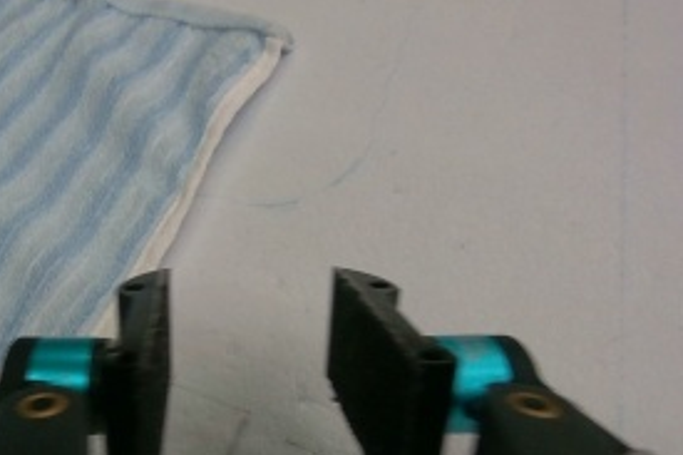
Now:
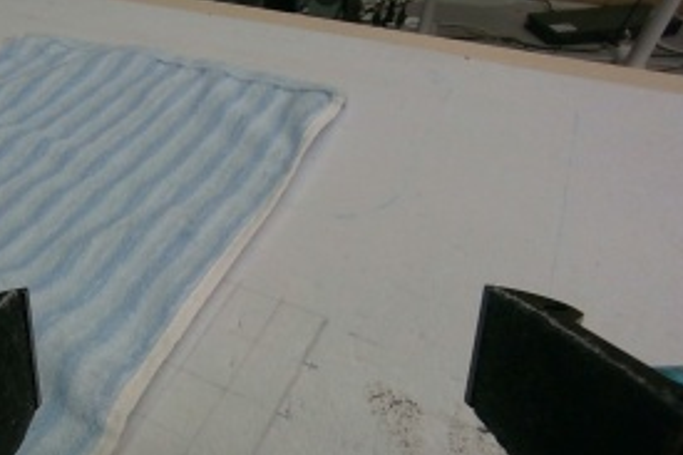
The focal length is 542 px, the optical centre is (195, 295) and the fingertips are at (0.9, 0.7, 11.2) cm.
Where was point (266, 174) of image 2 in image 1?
[142, 196]
